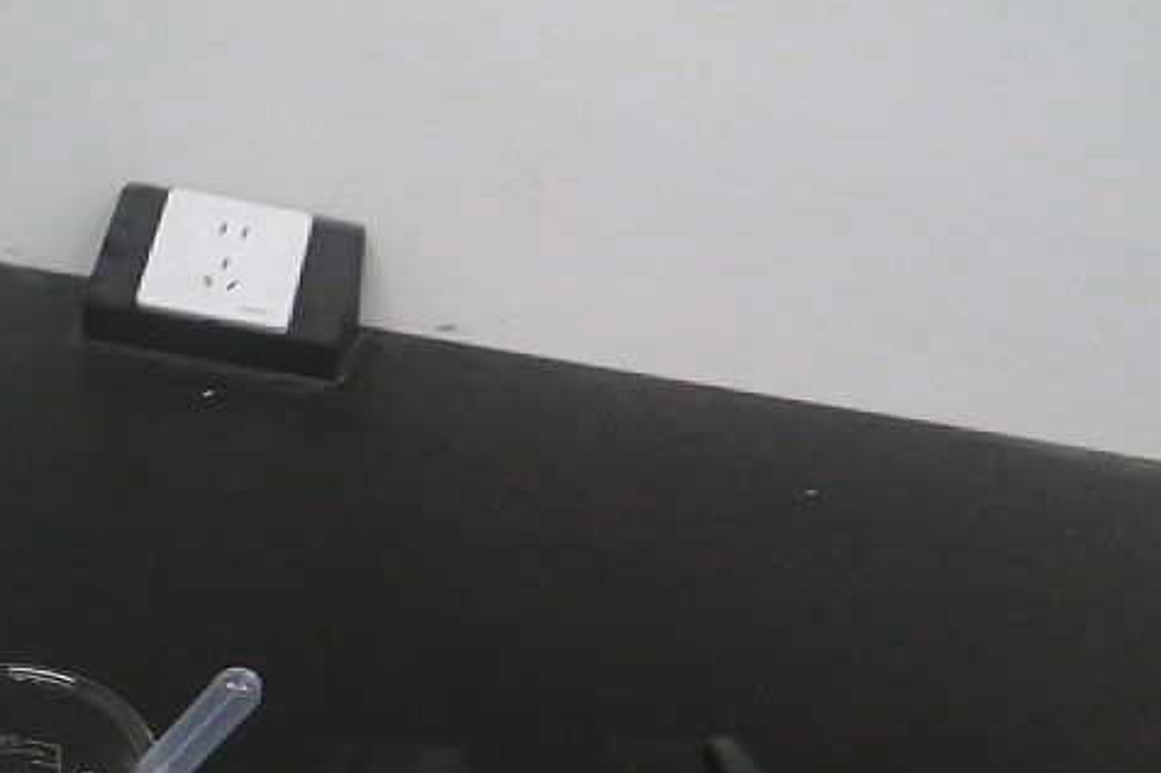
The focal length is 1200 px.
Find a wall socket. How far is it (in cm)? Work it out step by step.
Pixel: (228, 257)
Opposite edges: (153, 246), (299, 275)
Size in the image = √((299 - 153)² + (275 - 246)²) = 149 px
True size ≈ 8.6 cm
Distance = focal length × true size / size in the image = 1200 × 8.6 / 149 = 69.3 cm
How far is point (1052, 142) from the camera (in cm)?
71.7
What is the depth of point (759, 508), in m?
0.669
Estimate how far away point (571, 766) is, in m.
0.461
